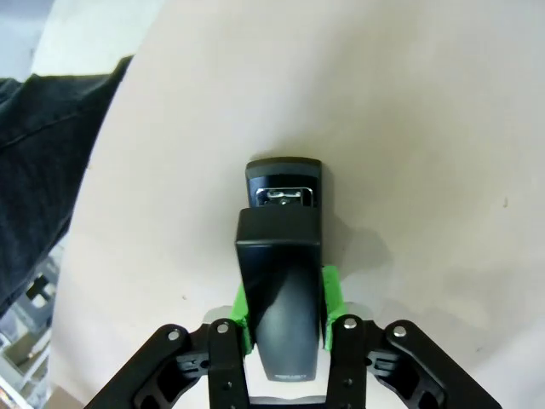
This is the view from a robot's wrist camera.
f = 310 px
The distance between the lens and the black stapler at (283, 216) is 4.1 in.
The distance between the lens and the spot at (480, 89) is 4.0 in.
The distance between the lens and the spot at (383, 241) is 5.7 in.
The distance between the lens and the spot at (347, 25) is 4.1 in.
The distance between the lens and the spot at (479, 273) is 5.5 in.
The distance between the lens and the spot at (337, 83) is 4.6 in.
